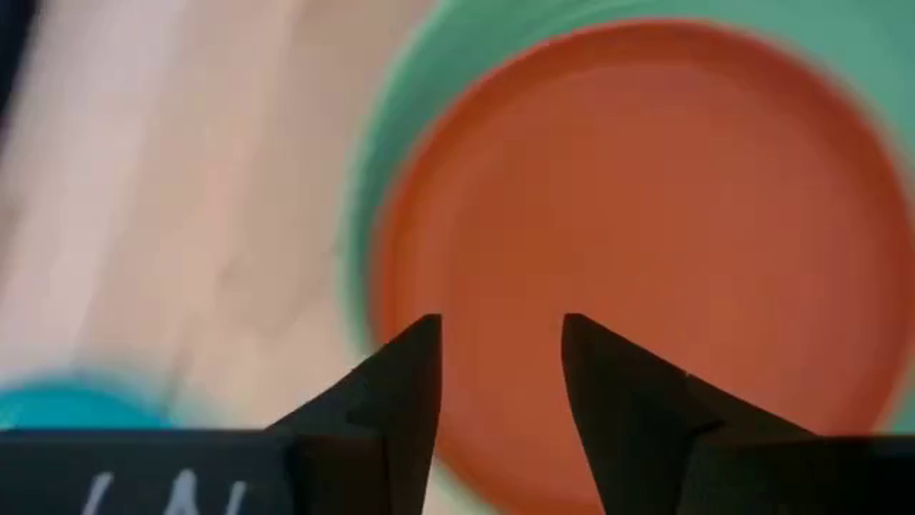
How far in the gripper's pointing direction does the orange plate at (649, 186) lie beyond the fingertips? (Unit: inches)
4.0 in.
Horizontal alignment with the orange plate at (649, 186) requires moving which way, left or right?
Right.
